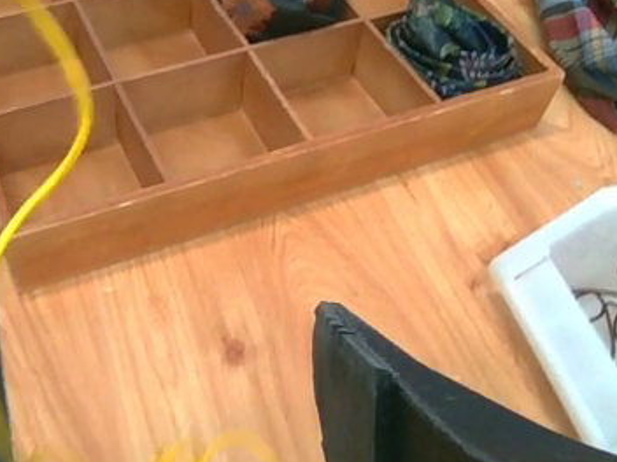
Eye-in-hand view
Prompt: From the camera, how far is point (225, 144)?
Response: 18.5 inches

Prompt: Of the two, point (367, 9) and point (204, 139), which one is farther back?
Response: Point (367, 9)

Prompt: How far does point (298, 345) lie from the point of view of this shot?
Response: 15.5 inches

Prompt: I'd like the distance from the camera to point (530, 247).
Response: 15.7 inches

